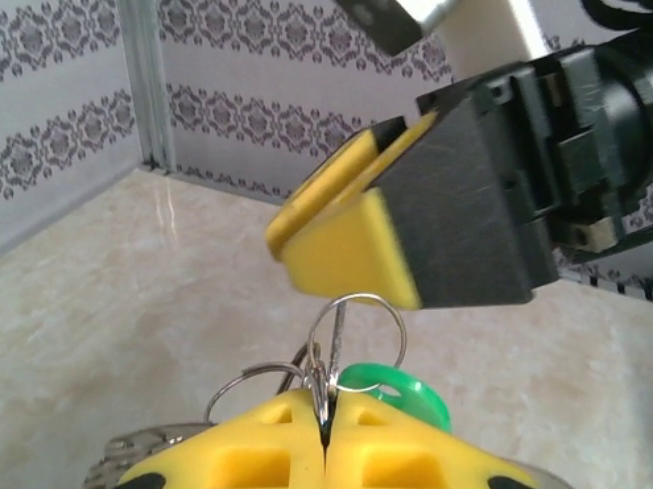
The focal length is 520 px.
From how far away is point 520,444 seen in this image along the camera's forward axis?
413mm

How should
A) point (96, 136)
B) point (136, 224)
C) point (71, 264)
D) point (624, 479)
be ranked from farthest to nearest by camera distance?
point (96, 136) → point (136, 224) → point (71, 264) → point (624, 479)

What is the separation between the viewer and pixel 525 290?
14.4cm

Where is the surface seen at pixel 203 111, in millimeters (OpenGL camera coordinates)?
(-184, 200, -772)

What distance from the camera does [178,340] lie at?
0.490 metres

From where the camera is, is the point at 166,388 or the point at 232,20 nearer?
the point at 166,388

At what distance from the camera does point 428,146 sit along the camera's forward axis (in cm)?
13.3

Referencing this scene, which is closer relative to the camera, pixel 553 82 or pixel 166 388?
pixel 553 82

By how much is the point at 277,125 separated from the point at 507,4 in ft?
1.946

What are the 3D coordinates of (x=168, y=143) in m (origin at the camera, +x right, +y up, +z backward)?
(-0.253, 0.162, -0.822)

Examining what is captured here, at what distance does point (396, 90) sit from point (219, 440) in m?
0.618

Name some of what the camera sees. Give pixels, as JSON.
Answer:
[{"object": "green key", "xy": [408, 393]}]

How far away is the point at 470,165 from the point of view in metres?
0.135

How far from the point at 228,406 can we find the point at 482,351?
0.239 m

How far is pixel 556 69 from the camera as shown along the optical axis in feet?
0.469

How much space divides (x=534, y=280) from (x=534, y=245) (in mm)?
10

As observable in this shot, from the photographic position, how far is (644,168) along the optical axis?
0.585ft

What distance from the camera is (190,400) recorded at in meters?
0.435
